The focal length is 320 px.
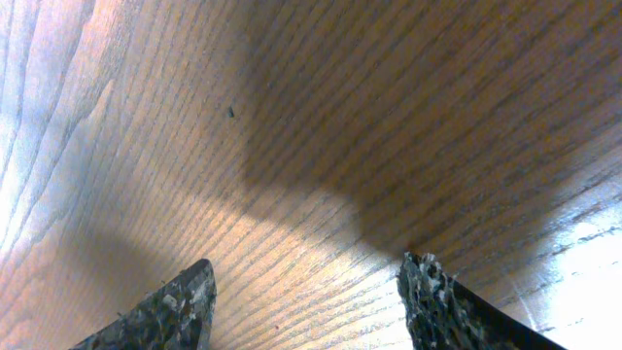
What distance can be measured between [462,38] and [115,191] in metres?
0.16

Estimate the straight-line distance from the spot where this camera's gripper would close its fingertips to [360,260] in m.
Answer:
0.02

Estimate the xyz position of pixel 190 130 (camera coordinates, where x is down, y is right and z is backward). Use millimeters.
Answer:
(-16, -43, -115)

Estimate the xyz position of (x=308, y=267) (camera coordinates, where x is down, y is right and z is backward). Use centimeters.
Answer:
(3.3, 0.0, -11.1)

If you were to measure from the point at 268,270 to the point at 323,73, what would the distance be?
76 mm

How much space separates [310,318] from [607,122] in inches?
4.12

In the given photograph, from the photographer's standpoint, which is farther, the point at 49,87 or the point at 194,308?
the point at 49,87

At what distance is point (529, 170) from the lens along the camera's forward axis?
0.07 meters

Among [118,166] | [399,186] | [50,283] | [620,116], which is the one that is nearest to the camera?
[620,116]

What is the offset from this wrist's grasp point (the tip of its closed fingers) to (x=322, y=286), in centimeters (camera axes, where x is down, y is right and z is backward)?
(0.5, 0.5, -1.6)

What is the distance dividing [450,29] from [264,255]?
0.09 metres

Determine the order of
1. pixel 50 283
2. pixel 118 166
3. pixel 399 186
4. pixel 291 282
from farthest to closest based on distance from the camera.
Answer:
pixel 50 283 → pixel 118 166 → pixel 291 282 → pixel 399 186

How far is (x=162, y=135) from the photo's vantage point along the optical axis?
0.12 m

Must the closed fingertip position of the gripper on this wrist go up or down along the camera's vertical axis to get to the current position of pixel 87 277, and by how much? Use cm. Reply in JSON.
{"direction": "down", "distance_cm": 3.1}

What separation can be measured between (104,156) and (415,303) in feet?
0.47

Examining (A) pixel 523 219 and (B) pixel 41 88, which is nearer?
(A) pixel 523 219

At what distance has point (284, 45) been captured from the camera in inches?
3.46

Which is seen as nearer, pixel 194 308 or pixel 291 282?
pixel 194 308

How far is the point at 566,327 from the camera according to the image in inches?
3.12

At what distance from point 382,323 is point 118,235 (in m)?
0.14

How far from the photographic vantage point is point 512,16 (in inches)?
2.51

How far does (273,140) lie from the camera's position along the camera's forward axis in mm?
100

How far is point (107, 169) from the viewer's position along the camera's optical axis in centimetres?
14.8

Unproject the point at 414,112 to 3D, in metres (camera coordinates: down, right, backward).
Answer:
(-0.015, 0.026, -0.078)

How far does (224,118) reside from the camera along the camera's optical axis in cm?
10.6

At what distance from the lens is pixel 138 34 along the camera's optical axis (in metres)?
0.11

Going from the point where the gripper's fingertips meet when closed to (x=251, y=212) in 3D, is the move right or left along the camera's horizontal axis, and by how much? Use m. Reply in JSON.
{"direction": "left", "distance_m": 0.020}
